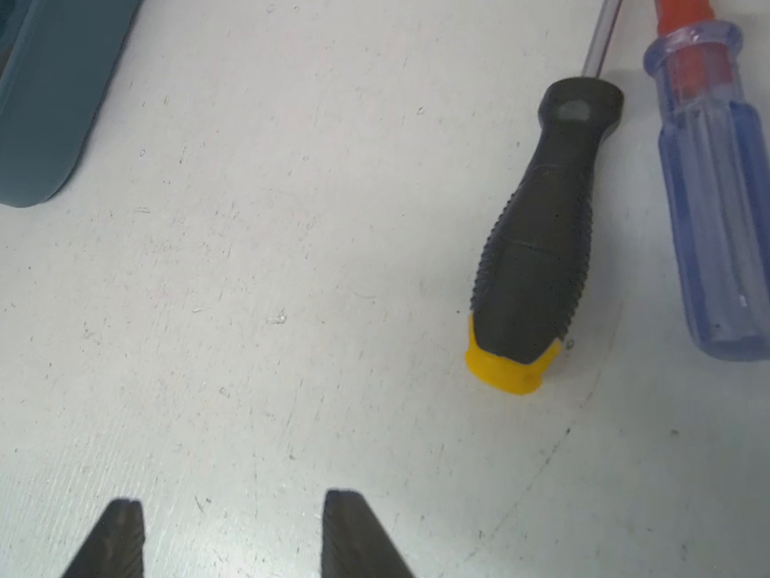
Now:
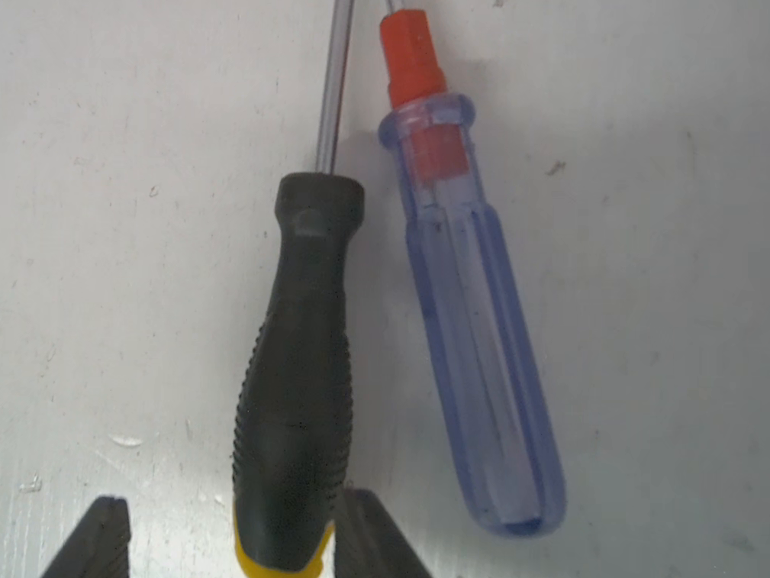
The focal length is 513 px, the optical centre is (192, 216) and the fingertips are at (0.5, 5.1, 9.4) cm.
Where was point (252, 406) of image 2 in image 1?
[503, 237]
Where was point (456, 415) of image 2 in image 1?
[696, 259]
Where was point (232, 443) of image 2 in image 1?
[475, 273]
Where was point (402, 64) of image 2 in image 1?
[674, 5]
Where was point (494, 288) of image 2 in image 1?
[748, 164]
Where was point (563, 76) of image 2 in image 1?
out of view
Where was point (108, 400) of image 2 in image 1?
[354, 261]
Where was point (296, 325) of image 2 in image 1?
[550, 184]
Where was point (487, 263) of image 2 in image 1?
[743, 146]
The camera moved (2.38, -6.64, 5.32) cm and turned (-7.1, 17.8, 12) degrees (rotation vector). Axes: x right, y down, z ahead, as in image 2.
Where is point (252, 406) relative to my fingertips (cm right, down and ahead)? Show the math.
Match in image 1: (503, 237)
Lens distortion: small
Without the rotation = (503, 237) rotated by (7.1, -17.8, -12) degrees = (309, 132)
Shift in y = 132 − 406 = -274 px
Pixels from centre = 132 − 216 = -84 px
Depth = (focal length × move down − pixels from centre × move ahead) / shift = (513 × (-6.64) − (-84) × 5.32) / (-274) = (-3406.32 − (-446.88)) / (-274) = -2959.44 / (-274) = 10.8 cm
Right of the camera ≈ 1.3 cm
Down from the camera ≈ 3.7 cm
Offset = (right, down, depth) − fingertips = (1.3, 3.7, 10.8) − (0.5, 5.1, 9.4) = (0.8, -1.4, 1.4) cm
Between the fingers? no
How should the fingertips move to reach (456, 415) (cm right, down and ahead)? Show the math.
Match in image 1: (696, 259)
Lens distortion: small
Without the rotation = (696, 259) rotated by (7.1, -17.8, -12) degrees = (446, 123)
Shift in y = 123 − 415 = -292 px
Pixels from centre = 123 − 216 = -93 px
Depth = (focal length × move down − pixels from centre × move ahead) / shift = (513 × (-6.64) − (-93) × 5.32) / (-292) = (-3406.32 − (-494.76)) / (-292) = -2911.56 / (-292) = 10.0 cm
Right of the camera ≈ 5.1 cm
Down from the camera ≈ 3.6 cm
Offset = (right, down, depth) − fingertips = (5.1, 3.6, 10.0) − (0.5, 5.1, 9.4) = (4.6, -1.5, 0.6) cm
Between the fingers? maybe
